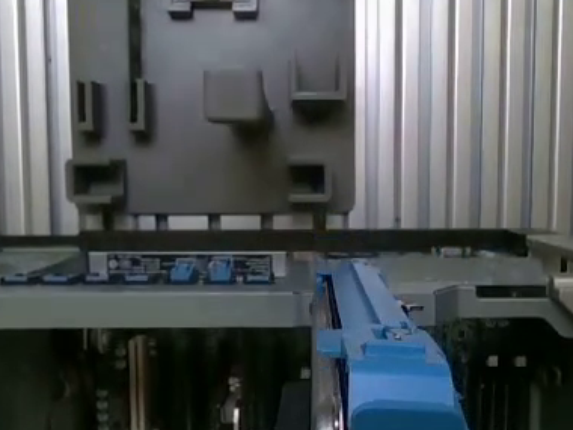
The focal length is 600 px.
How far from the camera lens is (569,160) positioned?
0.443 meters

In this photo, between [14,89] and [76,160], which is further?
[14,89]

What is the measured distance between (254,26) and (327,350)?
0.349 m

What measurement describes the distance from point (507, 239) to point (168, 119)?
0.859 feet

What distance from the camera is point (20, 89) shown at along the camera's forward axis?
446mm

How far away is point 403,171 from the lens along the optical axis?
1.461 ft

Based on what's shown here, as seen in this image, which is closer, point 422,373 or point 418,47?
point 422,373

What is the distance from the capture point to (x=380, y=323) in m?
0.137

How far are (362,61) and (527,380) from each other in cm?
26.6

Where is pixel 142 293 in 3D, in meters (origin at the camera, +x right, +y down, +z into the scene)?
(-0.067, 0.037, 0.281)

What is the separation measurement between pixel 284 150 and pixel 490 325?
0.198 metres

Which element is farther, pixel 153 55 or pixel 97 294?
pixel 153 55

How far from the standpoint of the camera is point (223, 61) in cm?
43.5

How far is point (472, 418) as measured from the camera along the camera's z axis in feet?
1.410

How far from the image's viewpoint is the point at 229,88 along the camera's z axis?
0.305 metres

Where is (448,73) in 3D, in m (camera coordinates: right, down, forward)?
(0.121, -0.106, 0.441)

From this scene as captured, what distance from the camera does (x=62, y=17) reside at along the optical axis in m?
0.442

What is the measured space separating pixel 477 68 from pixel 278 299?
0.868ft

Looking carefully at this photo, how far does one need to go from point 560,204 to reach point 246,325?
0.945 feet

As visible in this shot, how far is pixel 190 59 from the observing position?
43.5 cm

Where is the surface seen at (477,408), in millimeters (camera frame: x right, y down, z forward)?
(141, 143, 430)

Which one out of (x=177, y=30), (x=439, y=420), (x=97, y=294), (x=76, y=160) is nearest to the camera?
(x=439, y=420)

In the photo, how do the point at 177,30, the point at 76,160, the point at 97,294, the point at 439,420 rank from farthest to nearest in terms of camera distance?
the point at 177,30
the point at 76,160
the point at 97,294
the point at 439,420
